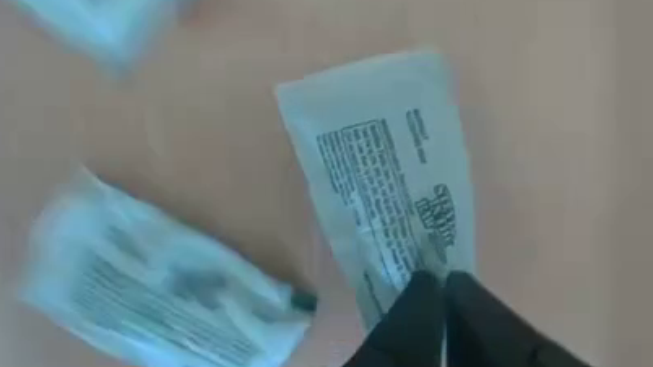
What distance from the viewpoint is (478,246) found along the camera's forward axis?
11.5 cm

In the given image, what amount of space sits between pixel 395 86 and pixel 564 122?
3.9 cm

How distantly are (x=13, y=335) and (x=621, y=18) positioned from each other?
5.77 inches

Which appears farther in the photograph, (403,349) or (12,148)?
(12,148)

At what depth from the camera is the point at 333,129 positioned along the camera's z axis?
11.1 centimetres

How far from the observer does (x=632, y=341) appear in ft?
0.384

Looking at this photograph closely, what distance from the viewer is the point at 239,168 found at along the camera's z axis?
4.46 inches

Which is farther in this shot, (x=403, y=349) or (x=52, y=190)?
(x=52, y=190)

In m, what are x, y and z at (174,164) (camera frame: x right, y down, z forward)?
(-0.031, -0.004, 0.113)

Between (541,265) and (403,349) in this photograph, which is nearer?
(403,349)

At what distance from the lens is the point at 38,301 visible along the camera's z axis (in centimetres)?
11.5

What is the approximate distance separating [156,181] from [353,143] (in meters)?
0.041

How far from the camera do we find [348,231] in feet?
0.370

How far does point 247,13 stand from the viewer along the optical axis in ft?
0.364

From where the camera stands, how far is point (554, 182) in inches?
4.48

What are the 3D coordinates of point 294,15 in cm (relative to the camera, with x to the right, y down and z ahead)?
(-0.6, -3.4, 11.1)

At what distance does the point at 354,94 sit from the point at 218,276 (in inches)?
1.89

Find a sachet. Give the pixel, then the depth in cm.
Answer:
(406, 255), 11.2 cm
